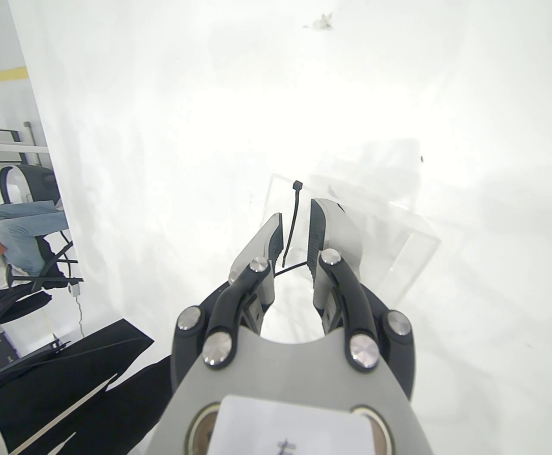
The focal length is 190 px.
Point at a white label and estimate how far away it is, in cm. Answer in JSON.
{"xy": [250, 425], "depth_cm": 4.2}
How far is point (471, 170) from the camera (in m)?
0.105
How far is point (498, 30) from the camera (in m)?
0.090
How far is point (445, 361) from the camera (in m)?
0.132
